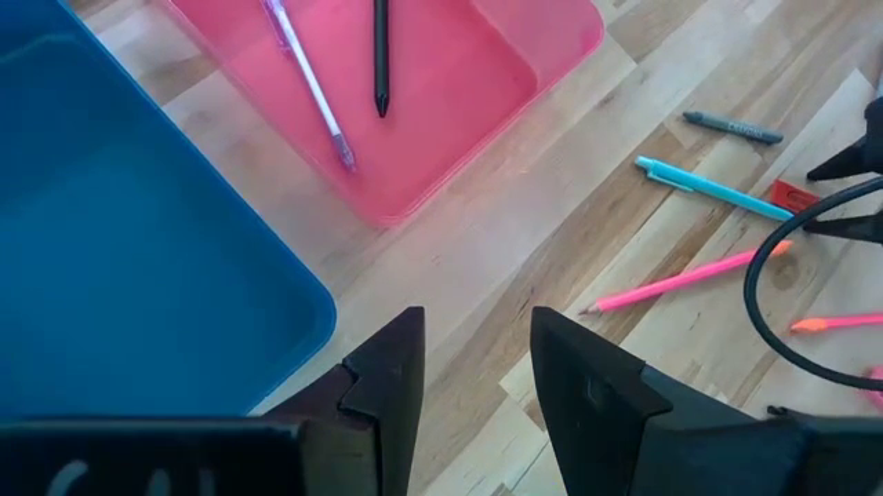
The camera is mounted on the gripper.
The gap between the jaw tips and the red eraser at (789, 197) is about 36.4 centimetres.
In the plane normal to the approach direction, the tool must move to align with the grey crayon at (704, 119) by 19.2 centimetres right and 3.5 centimetres up.
To be level with the blue bin at (167, 310), the gripper must still advance 13.0 centimetres.
The straight-line distance between the gripper tips and the black pen at (381, 50) is 24.8 centimetres.
In this image, the blue bin at (167, 310) sits on the gripper's left.
